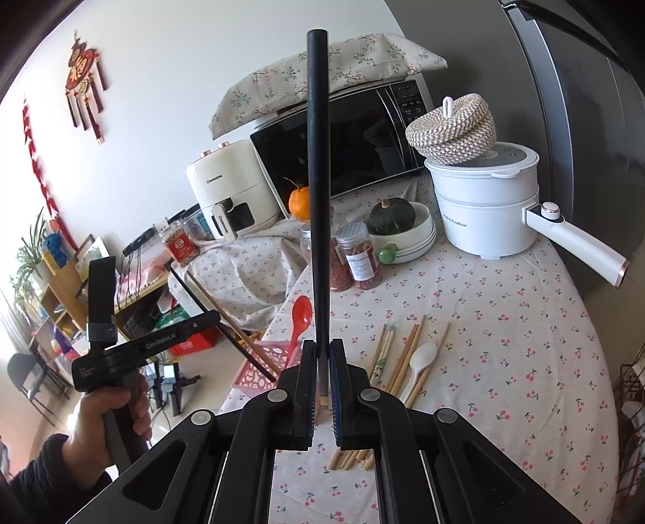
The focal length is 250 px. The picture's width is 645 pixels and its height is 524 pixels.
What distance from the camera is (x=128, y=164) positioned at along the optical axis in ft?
2.525

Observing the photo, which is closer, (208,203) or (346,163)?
(346,163)

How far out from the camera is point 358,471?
0.222 meters

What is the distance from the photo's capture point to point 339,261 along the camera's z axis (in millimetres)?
463

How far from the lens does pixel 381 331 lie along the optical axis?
0.381 metres

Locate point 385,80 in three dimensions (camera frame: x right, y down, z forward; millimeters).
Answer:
(146, -484, 430)

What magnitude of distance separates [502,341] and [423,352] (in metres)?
0.117

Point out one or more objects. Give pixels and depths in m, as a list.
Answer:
- squash [391,217]: 0.463 m
- white spoon [421,359]: 0.299 m
- white pot [488,202]: 0.320 m
- basket [251,380]: 0.297 m

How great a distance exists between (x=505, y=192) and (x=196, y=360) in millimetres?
1238

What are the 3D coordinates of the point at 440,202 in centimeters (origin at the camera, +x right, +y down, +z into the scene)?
(22.2, -15.6, 42.1)

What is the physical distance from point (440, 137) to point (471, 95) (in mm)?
131

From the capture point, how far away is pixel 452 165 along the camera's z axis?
0.344 m

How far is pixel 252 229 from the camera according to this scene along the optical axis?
2.322ft

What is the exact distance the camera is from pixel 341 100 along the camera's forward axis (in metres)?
0.469

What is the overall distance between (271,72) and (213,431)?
63.7cm

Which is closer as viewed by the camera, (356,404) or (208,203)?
(356,404)

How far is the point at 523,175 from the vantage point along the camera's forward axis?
266mm

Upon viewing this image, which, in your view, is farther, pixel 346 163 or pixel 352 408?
pixel 346 163
